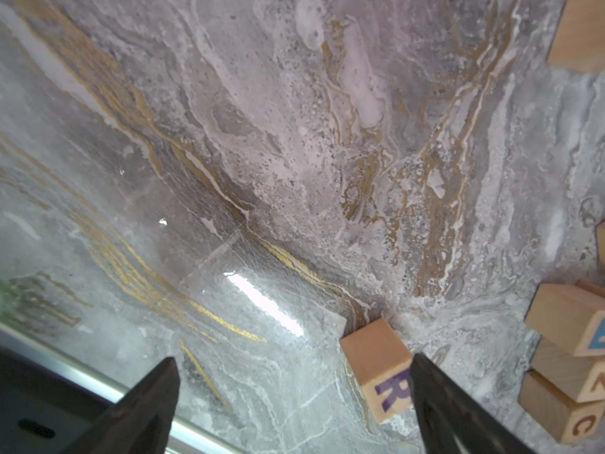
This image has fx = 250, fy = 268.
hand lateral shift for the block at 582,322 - 0.165 metres right
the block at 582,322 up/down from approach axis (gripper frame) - 0.026 metres down
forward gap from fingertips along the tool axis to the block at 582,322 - 0.044 metres
